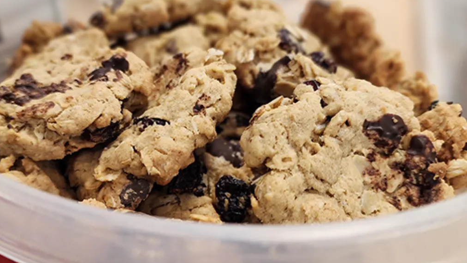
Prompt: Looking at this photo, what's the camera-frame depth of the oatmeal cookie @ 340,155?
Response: Close to 22.7 centimeters.

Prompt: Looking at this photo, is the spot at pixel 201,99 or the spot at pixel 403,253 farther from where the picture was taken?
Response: I'd go with the spot at pixel 201,99.

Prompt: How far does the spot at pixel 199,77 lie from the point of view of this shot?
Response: It's 23.7 centimeters away.

